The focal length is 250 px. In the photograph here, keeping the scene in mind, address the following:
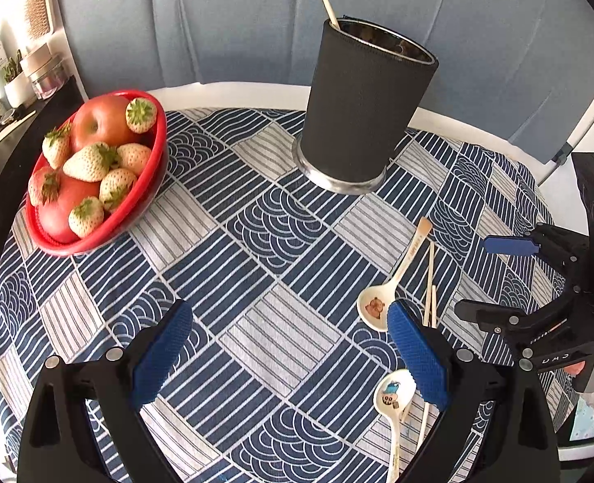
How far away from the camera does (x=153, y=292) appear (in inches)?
7.53

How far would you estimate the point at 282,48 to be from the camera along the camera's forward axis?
28.7 centimetres

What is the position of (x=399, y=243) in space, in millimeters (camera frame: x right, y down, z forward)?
(108, 3, 251)

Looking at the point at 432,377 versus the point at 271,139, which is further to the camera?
the point at 271,139

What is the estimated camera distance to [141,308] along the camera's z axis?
183mm

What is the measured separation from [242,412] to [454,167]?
41.6 cm

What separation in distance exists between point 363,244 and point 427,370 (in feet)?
0.590

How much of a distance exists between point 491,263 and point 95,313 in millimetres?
453

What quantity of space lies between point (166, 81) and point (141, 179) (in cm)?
28.2

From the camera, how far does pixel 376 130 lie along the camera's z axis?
199 millimetres

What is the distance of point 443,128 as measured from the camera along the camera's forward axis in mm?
383

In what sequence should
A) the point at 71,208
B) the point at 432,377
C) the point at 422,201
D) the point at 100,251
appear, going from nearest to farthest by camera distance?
the point at 432,377
the point at 71,208
the point at 100,251
the point at 422,201

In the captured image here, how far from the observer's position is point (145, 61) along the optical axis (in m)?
0.265

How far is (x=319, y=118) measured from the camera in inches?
8.50

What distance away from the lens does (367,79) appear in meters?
0.157

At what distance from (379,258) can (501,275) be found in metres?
0.198

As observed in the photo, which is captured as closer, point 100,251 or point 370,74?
point 370,74

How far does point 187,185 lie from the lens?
0.795ft

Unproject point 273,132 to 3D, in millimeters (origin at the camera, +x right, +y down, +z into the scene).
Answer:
(-29, -135, 293)

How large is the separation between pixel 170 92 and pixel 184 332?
0.391 metres

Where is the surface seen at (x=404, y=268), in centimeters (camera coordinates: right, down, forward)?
(10.2, 2.6, 22.5)

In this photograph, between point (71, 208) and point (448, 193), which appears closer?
point (71, 208)

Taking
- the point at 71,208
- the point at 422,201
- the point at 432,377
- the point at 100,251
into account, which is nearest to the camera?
the point at 432,377
